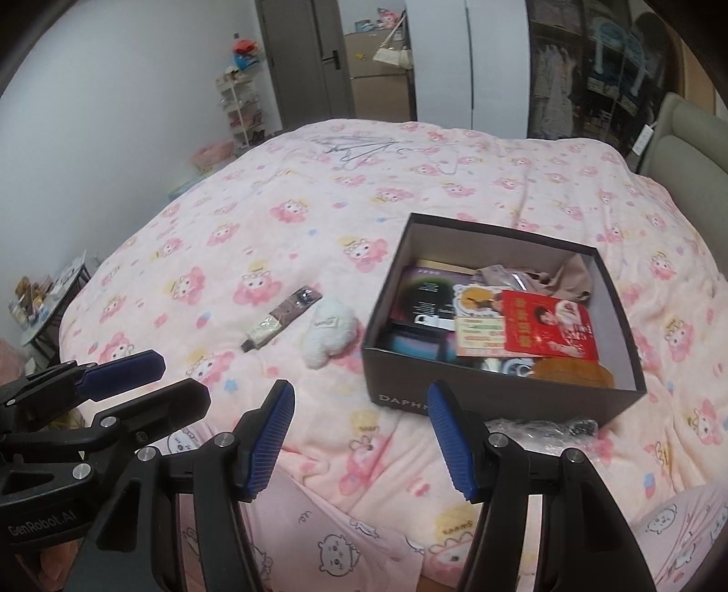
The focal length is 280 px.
Would you say pixel 295,450 or pixel 481,440 is farther from the camera?
Answer: pixel 295,450
what depth is pixel 470,433 at
I need it in centimeters. Just the number.
Answer: 7.9
Pixel 484,524 is how far from the camera? I need it in centimeters. Just the number.
Answer: 4.5
Which would the camera see as farther away: pixel 356,285 or pixel 527,398?
Answer: pixel 356,285
Let me know the depth of pixel 268,502. I need it in centimeters. Just the number.
Answer: 18.6
What is the Euclidean distance between pixel 268,502 and pixel 295,450? I need it in centimeters. Just the number.
Answer: 8.7
